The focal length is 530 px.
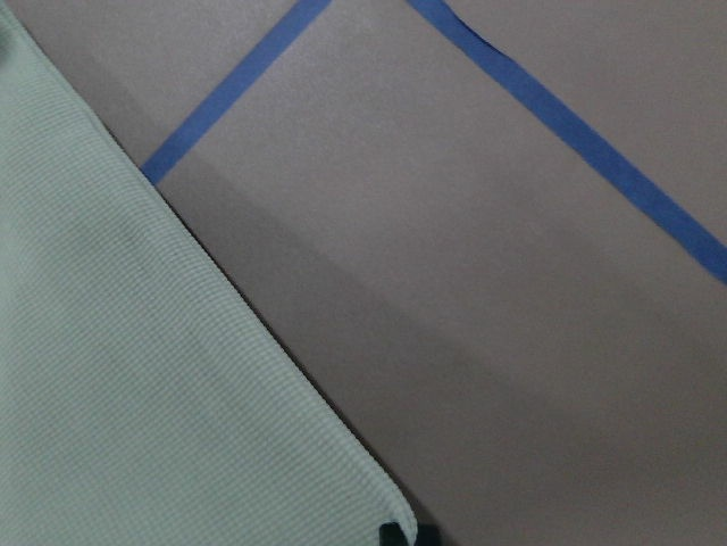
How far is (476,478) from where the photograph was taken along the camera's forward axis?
0.182m

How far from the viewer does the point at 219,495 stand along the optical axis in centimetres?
18.8

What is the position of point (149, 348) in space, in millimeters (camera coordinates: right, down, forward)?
(-81, 29, 198)

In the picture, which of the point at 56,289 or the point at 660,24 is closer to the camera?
the point at 660,24

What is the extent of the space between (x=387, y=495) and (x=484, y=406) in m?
0.045

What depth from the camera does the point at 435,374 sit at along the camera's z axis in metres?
0.187

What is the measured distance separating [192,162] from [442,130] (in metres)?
0.098

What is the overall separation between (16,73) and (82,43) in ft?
0.106

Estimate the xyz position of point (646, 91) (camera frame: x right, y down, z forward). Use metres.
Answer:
(0.099, -0.063, 0.184)

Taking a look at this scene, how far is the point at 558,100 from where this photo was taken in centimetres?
18.8

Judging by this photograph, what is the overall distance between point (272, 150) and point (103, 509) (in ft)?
0.485

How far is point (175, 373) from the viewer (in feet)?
0.642

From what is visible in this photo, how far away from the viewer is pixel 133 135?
0.212 metres

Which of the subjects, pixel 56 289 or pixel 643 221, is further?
pixel 56 289

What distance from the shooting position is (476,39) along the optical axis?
0.194 meters

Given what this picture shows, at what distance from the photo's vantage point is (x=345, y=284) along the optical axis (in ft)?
0.637

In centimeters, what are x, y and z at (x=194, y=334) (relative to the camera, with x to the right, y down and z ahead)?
(-6.3, 2.4, 19.6)

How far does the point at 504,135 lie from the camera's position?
190 mm

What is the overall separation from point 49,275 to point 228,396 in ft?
0.288

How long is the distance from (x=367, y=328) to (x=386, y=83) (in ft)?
0.301
